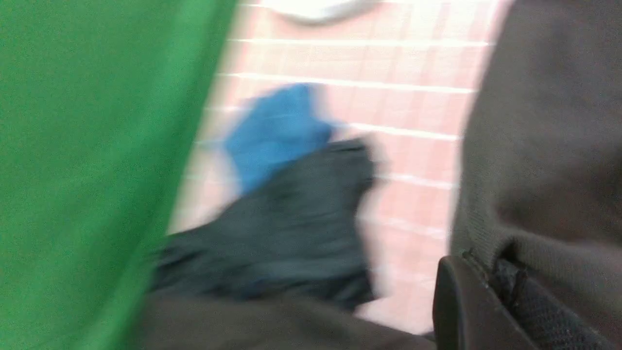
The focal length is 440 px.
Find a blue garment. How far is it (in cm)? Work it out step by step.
Pixel: (277, 131)
Opposite edges: (227, 159), (321, 103)
Apparent size = sqrt((321 - 227)^2 + (159 - 103)^2) = 109 px
True size: about 13.3 cm
Depth = focal length * true size / apparent size = 440 * 13.3 / 109 = 53.7 cm
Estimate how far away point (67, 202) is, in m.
0.49
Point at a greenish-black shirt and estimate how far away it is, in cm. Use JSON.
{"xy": [291, 243], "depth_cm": 46.5}
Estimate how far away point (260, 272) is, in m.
0.47
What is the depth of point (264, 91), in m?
0.55
